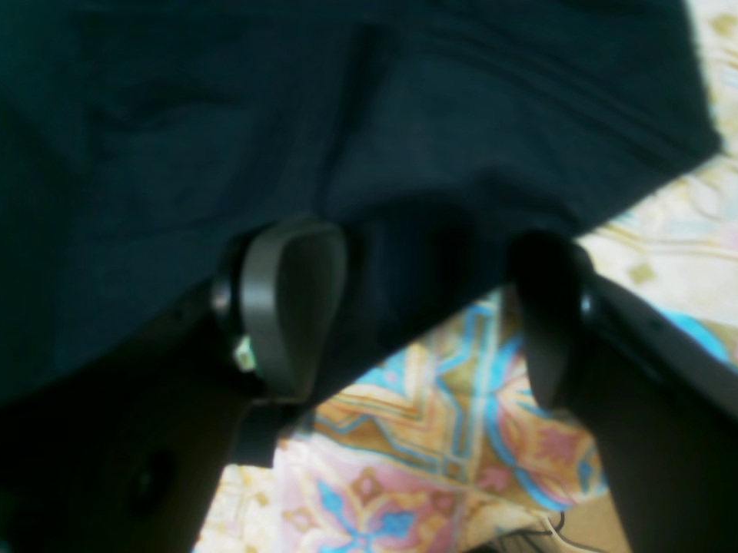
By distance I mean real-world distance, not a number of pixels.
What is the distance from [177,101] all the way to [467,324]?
13.2 cm

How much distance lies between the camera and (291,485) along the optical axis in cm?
20.2

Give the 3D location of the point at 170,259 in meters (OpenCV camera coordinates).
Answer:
(-0.075, -0.007, 0.170)

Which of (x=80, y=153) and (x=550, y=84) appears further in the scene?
(x=80, y=153)

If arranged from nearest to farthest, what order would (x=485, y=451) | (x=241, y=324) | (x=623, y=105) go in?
(x=241, y=324) < (x=623, y=105) < (x=485, y=451)

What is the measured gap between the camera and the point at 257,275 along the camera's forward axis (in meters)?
0.082

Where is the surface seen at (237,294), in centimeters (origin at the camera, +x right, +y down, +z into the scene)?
(-2.5, 0.3, 8.3)

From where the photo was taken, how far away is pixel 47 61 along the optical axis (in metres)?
0.175

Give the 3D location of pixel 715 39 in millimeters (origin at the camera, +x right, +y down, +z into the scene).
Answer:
(101, -69, 112)

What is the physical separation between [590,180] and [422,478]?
13.4 cm

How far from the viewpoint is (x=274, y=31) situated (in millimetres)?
143

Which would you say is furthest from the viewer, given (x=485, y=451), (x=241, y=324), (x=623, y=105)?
(x=485, y=451)

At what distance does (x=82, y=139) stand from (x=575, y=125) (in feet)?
0.589

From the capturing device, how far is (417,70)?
0.426ft

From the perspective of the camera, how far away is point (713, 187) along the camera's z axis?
0.119 meters

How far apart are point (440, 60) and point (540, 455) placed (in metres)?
0.145

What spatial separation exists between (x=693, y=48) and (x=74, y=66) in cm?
21.4

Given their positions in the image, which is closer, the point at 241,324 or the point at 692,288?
the point at 241,324

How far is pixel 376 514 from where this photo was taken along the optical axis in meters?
0.188

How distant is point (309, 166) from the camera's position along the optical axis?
0.146 metres

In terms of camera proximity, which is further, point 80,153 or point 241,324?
point 80,153

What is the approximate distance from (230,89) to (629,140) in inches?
5.22

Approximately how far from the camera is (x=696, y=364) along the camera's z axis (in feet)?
0.198
